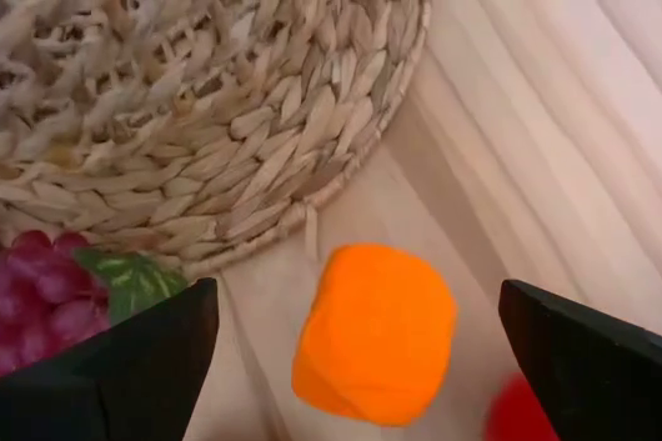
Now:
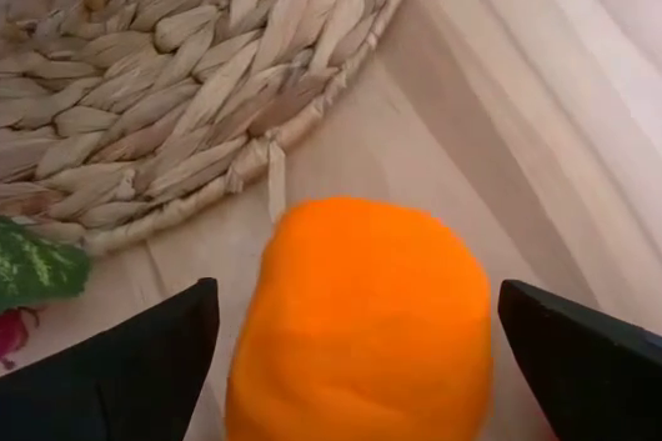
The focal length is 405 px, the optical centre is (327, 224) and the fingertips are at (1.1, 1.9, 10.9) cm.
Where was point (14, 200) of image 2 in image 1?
[136, 239]
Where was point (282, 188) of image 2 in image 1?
[315, 235]
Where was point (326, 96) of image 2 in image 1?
[345, 173]
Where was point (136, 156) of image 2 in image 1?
[217, 211]
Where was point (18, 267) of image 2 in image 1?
[153, 287]
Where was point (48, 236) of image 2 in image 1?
[160, 265]
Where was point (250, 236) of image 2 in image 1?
[292, 268]
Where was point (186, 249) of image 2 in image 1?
[249, 275]
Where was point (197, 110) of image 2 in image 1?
[258, 182]
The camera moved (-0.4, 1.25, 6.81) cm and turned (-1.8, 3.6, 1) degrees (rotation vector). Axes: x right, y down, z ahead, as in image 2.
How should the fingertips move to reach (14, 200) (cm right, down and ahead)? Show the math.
In image 1: (136, 239)
Lens distortion: small
With the camera's turn undone = (136, 239) rotated by (1.8, -3.6, -1) degrees = (104, 230)
Disparity in x = 104 - 14 = 90 px
Pixels from centre = 104 - 327 = -223 px
Depth = (focal length * move right - pixels from centre * move ahead) / disparity = (405 * (-0.4) - (-223) * 6.81) / 90 = (-162 - (-1518.63)) / 90 = 1356.63 / 90 = 15.1 cm
Right of the camera = (x - centre x) * depth / focal length = (14 - 327) * 15.1 / 405 = -11.7 cm
Down from the camera = (y - centre y) * depth / focal length = (200 - 224) * 15.1 / 405 = -0.9 cm
Offset = (right, down, depth) - fingertips = (-11.7, -0.9, 15.1) - (1.1, 1.9, 10.9) = (-12.8, -2.8, 4.2) cm
Would closing now pinch that exact spot? no
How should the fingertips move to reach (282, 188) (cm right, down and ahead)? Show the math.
In image 1: (315, 235)
Lens distortion: small
With the camera's turn undone = (315, 235) rotated by (1.8, -3.6, -1) degrees = (290, 223)
Disparity in y = 223 - 188 = 35 px
Pixels from centre = 223 - 224 = -1 px
Depth = (focal length * move down - pixels from centre * move ahead) / disparity = (405 * 1.25 - (-1) * 6.81) / 35 = (506.25 - (-6.81)) / 35 = 513.06 / 35 = 14.7 cm
Right of the camera = (x - centre x) * depth / focal length = (282 - 327) * 14.7 / 405 = -1.6 cm
Down from the camera = (y - centre y) * depth / focal length = (188 - 224) * 14.7 / 405 = -1.3 cm
Offset = (right, down, depth) - fingertips = (-1.6, -1.3, 14.7) - (1.1, 1.9, 10.9) = (-2.7, -3.2, 3.8) cm
Would closing now pinch that exact spot? no
